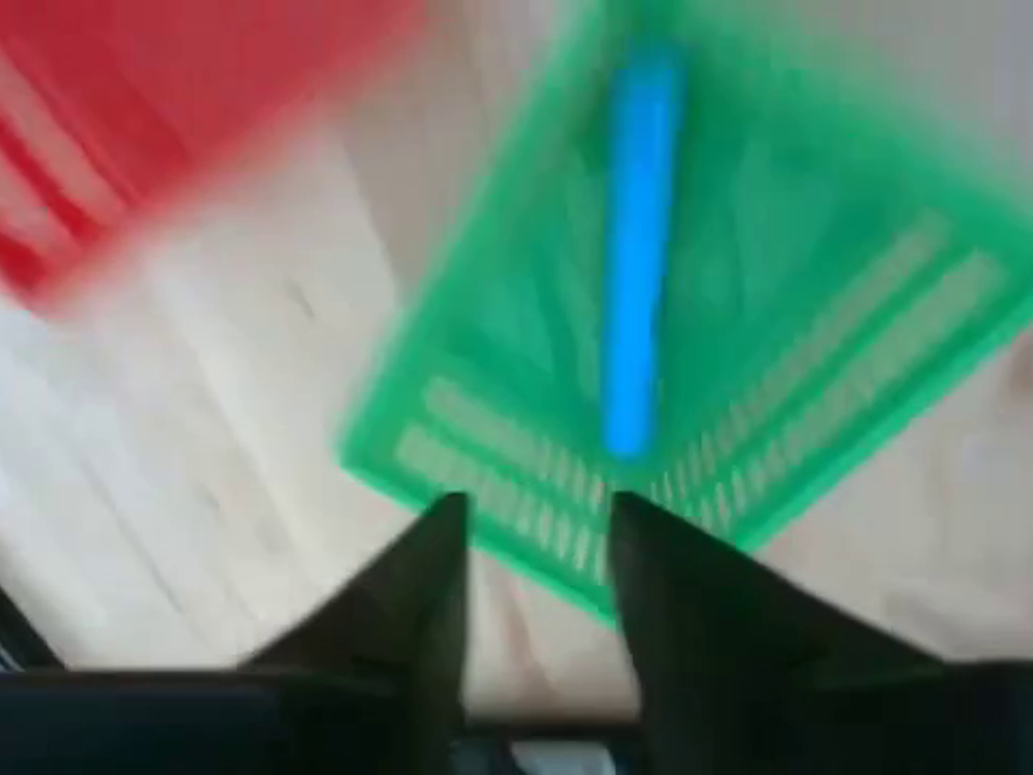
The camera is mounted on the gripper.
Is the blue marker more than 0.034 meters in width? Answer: No
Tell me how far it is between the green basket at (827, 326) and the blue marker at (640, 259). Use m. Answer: 0.059 meters
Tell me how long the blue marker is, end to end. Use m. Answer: 0.120 meters
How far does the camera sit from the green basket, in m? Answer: 0.200 meters
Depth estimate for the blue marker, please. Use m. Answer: 0.193 meters
